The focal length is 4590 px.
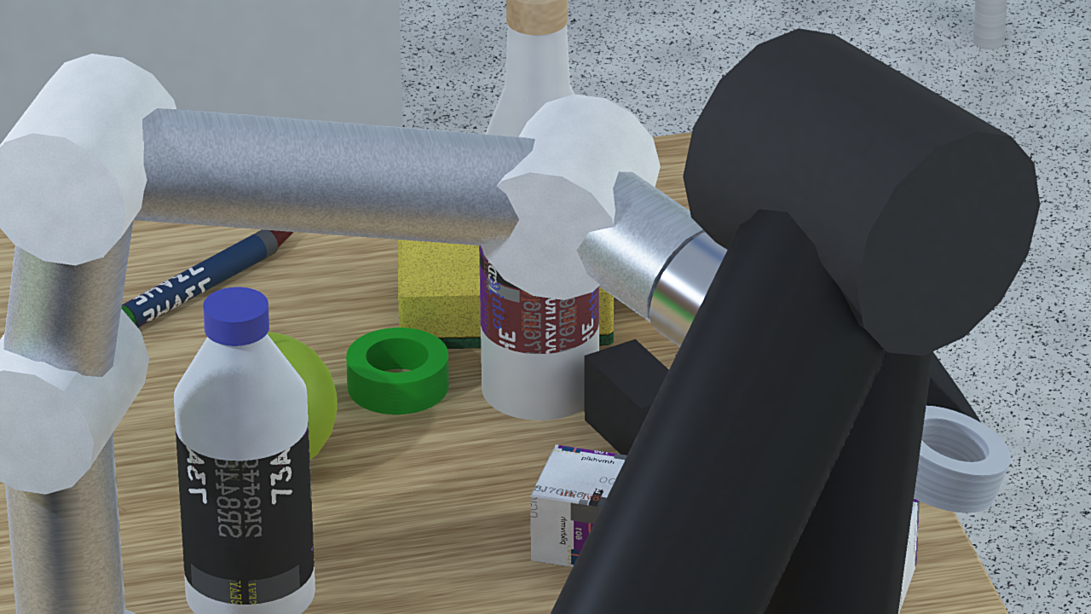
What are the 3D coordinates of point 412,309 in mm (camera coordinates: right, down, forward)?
(-69, 1, 2360)

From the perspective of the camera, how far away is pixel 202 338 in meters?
2.384

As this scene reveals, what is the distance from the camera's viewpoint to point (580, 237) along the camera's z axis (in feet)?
6.499

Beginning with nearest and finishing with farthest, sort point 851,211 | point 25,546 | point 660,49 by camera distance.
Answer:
point 851,211 < point 25,546 < point 660,49

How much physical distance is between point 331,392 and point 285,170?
0.326m

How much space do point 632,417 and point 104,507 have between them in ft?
1.088

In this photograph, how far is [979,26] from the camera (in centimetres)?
399.3

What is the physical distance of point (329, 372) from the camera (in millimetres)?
2271

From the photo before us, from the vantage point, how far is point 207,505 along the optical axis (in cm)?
213.8

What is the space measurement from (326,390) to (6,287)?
251mm

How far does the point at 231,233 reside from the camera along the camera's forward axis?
247.2 cm

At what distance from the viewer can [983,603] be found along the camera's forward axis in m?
2.186

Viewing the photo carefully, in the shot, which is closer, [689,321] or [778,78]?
[778,78]

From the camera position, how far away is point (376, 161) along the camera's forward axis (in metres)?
1.965

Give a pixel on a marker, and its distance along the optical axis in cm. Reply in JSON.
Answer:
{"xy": [204, 275], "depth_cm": 241.3}

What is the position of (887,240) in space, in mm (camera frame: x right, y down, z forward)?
(120, -24, 1615)

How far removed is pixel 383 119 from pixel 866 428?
1.875 metres

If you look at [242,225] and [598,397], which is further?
[598,397]
